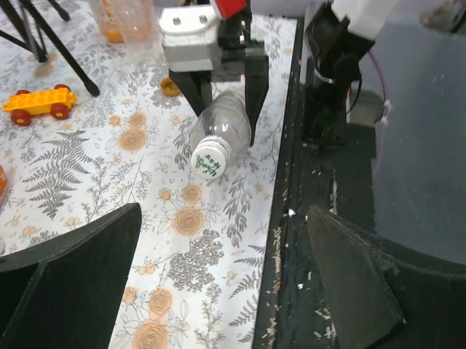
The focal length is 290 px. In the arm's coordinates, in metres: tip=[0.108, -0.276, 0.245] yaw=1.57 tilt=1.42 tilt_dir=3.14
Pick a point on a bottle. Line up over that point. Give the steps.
Bottle: at (220, 134)
Spot straight below the gripper: (228, 289)
Offset right in the picture ≈ -0.005 m
Offset up in the picture ≈ 0.099 m
Picture right, in the arm's axes = (cos(yaw), sin(yaw)) = (cos(1.57), sin(1.57)) = (0.001, 1.000)
Picture up, in the arm's axes = (-sin(yaw), cos(yaw)) = (-1.000, 0.001)
Move = offset right × picture right + offset up × picture up = -0.005 × (0.001, 1.000) + 0.099 × (-1.000, 0.001) = (-0.099, -0.005) m
New position = tip + move = (0.108, -0.276) + (-0.099, -0.005) = (0.009, -0.281) m
Length of the move = √((-0.099)² + (-0.005)²) = 0.099 m
Already lined up (within 0.02 m)? 0.099 ≥ 0.02, so no
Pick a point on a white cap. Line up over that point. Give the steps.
White cap: at (211, 158)
Spot straight below the gripper: (228, 289)
Offset right in the picture ≈ -0.012 m
Offset up in the picture ≈ 0.068 m
Picture right, in the arm's axes = (cos(yaw), sin(yaw)) = (cos(1.57), sin(1.57)) = (0.001, 1.000)
Picture up, in the arm's axes = (-sin(yaw), cos(yaw)) = (-1.000, 0.001)
Move = offset right × picture right + offset up × picture up = -0.012 × (0.001, 1.000) + 0.068 × (-1.000, 0.001) = (-0.068, -0.012) m
New position = tip + move = (0.108, -0.276) + (-0.068, -0.012) = (0.040, -0.288) m
Length of the move = √((-0.068)² + (-0.012)²) = 0.069 m
Already lined up (within 0.02 m)? 0.069 ≥ 0.02, so no
